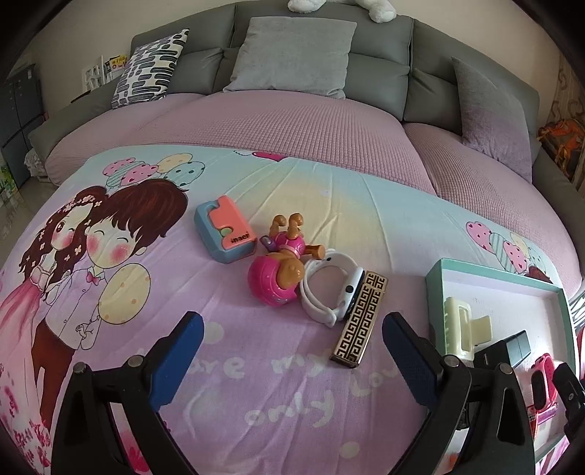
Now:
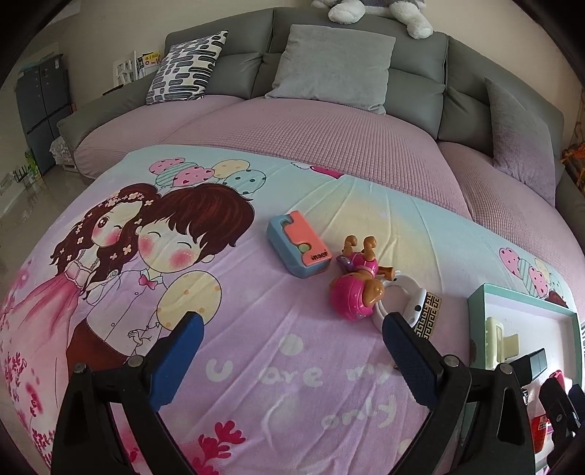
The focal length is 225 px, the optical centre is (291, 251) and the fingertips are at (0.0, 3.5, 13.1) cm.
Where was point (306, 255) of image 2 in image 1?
[227, 238]
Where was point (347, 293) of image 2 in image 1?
[259, 274]
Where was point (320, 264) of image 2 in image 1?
[242, 247]
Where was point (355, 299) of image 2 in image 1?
[268, 281]
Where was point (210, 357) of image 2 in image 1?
[138, 346]
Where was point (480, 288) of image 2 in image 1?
[437, 264]
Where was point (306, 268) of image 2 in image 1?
[226, 251]
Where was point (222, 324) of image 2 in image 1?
[149, 314]
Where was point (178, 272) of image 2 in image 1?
[117, 266]
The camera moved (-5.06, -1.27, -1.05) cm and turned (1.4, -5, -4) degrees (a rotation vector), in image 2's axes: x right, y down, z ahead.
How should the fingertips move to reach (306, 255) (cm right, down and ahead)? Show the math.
Same point in image 1: (227, 238)
Lens distortion: small
Corrected for the turn = (227, 238) rotated by (-1.4, 5, 4) degrees = (249, 240)
Shift in x = 249 - 306 = -57 px
Pixels from centre = 249 - 291 = -42 px
Depth = (focal length × move right - pixels from centre × move ahead) / shift = (225 × (-5.06) - (-42) × (-1.05)) / (-57) = (-1138.5 - 44.1) / (-57) = -1182.6 / (-57) = 20.7 cm
Right of the camera = (x - centre x) × depth / focal length = (306 - 291) × 20.7 / 225 = 1.4 cm
Down from the camera = (y - centre y) × depth / focal length = (255 - 251) × 20.7 / 225 = 0.4 cm
Offset = (right, down, depth) - fingertips = (1.4, 0.4, 20.7) - (0.0, 3.5, 13.1) = (1.4, -3.1, 7.6) cm
Between the fingers? no
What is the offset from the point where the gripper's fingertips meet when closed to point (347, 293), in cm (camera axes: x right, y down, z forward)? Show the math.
Same point in image 1: (259, 274)
Lens distortion: small
Corrected for the turn = (259, 274) rotated by (-1.4, 5, 4) degrees = (277, 278)
Shift in x = 277 - 347 = -70 px
Pixels from centre = 277 - 291 = -14 px
Depth = (focal length × move right - pixels from centre × move ahead) / shift = (225 × (-5.06) - (-14) × (-1.05)) / (-70) = (-1138.5 - 14.7) / (-70) = -1153.2 / (-70) = 16.5 cm
Right of the camera = (x - centre x) × depth / focal length = (347 - 291) × 16.5 / 225 = 4.1 cm
Down from the camera = (y - centre y) × depth / focal length = (293 - 251) × 16.5 / 225 = 3.1 cm
Offset = (right, down, depth) - fingertips = (4.1, 3.1, 16.5) - (0.0, 3.5, 13.1) = (4.1, -0.4, 3.4) cm
Between the fingers? no
